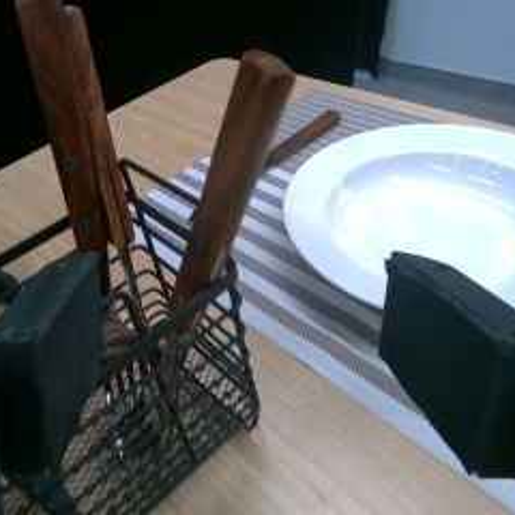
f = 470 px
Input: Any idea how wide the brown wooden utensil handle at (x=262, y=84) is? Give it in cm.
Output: About 1.4 cm
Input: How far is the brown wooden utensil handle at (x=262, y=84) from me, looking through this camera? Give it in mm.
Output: About 116 mm
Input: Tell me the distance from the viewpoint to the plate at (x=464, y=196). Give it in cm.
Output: About 35.4 cm
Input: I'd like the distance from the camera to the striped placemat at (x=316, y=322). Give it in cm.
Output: About 29.8 cm
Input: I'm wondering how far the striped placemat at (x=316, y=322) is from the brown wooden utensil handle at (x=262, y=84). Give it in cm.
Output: About 20.9 cm
